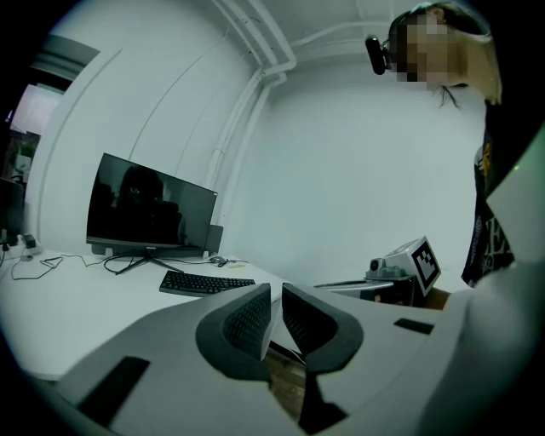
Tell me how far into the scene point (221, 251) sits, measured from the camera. Roughly 1091 millimetres
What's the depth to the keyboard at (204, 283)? Roughly 509 millimetres
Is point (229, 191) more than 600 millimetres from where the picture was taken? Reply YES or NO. YES
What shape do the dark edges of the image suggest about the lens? A wide, fisheye-style lens
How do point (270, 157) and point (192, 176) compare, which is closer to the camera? Point (192, 176)
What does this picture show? It shows a wide-angle view from a gripper facing a white desk with a monitor and keyboard, with a person at the right.
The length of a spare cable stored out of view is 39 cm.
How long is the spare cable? 39 cm
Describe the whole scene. A white desk in a pale-walled room holds a black monitor and a dark keyboard, with some cables beside them. A dark two-jawed gripper points into the scene from the bottom of the view. On the right, a person with a pixelated face and something worn on the head leans in near a cube with a black-and-white marker.
